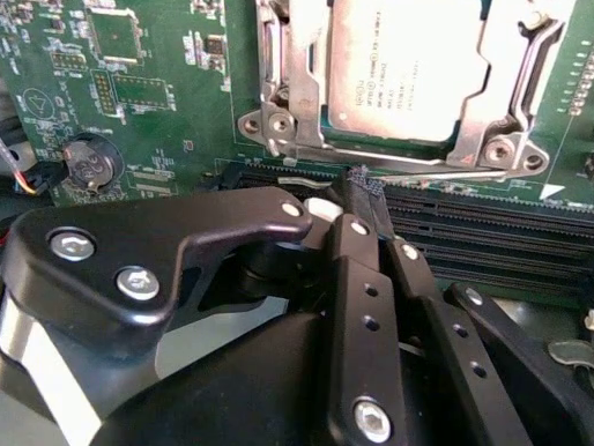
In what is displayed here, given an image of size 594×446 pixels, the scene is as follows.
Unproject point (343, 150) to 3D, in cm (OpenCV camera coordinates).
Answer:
(1.6, -2.4, 15.2)

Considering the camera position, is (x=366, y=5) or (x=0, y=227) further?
(x=0, y=227)

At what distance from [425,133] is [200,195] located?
2.83 inches

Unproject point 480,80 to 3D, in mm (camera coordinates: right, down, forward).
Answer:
(51, -40, 125)

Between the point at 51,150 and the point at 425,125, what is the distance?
149mm

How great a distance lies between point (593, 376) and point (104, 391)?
164 millimetres

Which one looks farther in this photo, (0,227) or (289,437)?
(0,227)

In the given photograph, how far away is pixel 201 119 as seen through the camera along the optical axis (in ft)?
0.535

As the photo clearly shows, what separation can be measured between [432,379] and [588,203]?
0.329ft

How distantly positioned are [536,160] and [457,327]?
0.076 m

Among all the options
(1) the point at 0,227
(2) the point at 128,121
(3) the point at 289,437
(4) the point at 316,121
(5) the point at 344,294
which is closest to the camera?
(3) the point at 289,437

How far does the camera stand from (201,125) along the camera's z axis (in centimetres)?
16.5

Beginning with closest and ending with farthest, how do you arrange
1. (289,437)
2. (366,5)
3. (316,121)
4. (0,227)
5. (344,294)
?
(289,437) → (344,294) → (366,5) → (316,121) → (0,227)

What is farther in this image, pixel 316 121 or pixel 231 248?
pixel 316 121

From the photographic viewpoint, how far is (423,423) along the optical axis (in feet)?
0.247

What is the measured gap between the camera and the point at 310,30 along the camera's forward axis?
0.128 meters

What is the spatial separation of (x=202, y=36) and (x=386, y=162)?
71mm

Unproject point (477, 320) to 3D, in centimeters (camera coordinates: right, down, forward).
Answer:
(4.4, 2.4, 10.9)

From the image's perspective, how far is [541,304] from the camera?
0.591 feet

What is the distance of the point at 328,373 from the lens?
0.230ft

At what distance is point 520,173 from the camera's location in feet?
0.475

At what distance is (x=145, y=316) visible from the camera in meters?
0.070

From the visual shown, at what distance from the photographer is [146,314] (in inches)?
2.75
